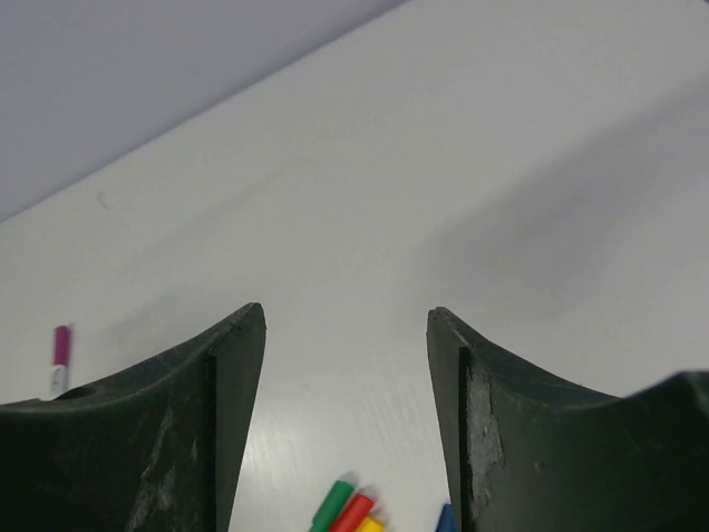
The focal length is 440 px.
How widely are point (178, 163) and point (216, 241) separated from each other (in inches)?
5.24

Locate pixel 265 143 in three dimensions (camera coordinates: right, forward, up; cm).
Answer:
(-9.4, 46.5, 13.0)

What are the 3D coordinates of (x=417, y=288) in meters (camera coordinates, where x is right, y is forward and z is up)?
(0.049, 0.339, -0.017)

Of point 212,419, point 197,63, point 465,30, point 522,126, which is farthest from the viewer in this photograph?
point 197,63

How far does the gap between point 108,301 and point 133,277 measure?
3.4cm

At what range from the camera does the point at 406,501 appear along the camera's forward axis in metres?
0.28

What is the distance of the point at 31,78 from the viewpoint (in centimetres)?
43.8

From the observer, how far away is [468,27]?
0.43 m

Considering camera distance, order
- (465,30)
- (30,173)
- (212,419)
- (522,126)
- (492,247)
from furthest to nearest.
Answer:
(30,173) > (465,30) > (522,126) > (492,247) > (212,419)

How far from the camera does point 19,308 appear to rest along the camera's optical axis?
0.49 meters

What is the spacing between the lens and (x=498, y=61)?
0.40 m

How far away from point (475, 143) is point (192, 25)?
30.8 cm

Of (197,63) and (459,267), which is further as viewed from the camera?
(197,63)

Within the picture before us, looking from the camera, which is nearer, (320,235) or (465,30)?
(320,235)

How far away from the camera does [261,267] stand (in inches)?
15.73

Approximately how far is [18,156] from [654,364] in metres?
0.65

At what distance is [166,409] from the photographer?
0.08 metres

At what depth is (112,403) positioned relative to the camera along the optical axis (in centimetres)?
7.0

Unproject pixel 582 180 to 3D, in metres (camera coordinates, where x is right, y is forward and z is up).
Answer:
(0.174, 0.329, 0.066)

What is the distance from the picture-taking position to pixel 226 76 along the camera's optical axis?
1.628 ft

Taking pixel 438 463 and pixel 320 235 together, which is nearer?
pixel 438 463

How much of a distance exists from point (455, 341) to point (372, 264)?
0.837 ft

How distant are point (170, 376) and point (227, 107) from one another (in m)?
0.48
